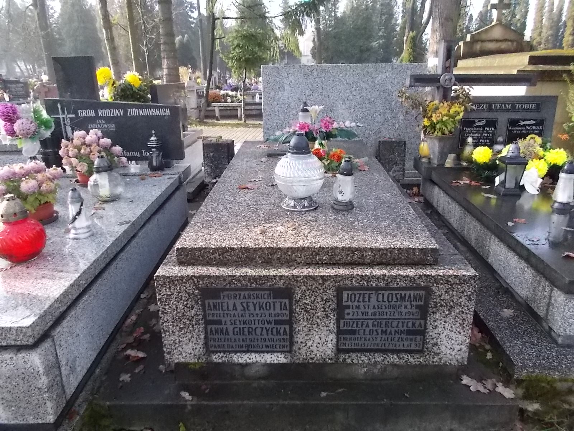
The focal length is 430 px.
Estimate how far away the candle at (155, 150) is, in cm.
295.8
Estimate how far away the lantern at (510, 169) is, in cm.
254.1
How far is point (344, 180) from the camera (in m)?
1.847
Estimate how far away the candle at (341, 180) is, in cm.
189.7
